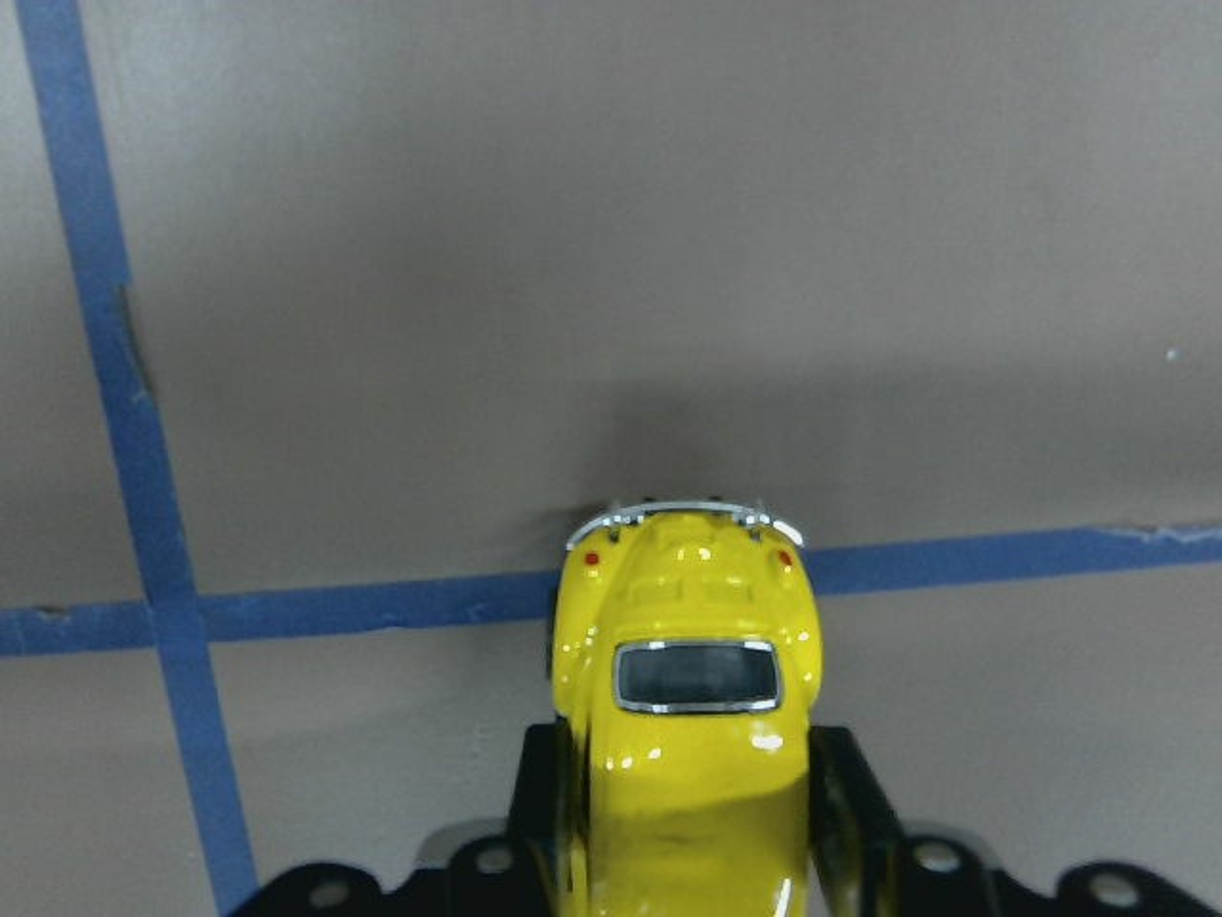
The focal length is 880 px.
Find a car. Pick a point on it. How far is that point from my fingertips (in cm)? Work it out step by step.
Where the fingertips would meet: at (684, 779), depth ≈ 16.0 cm
Car: at (684, 629), depth ≈ 14.1 cm
Ahead = object depth − fingertip depth = 14.1 − 16.0 = -1.9 cm
Right of the fingertips ≈ -0.1 cm
Down from the fingertips ≈ -3.1 cm
Distance = √(ahead² + right² + down²) = √((-1.9)² + (-0.1)² + (-3.1)²) = 3.6 cm
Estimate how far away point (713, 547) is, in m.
0.151
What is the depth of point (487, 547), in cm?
17.4
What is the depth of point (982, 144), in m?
0.158
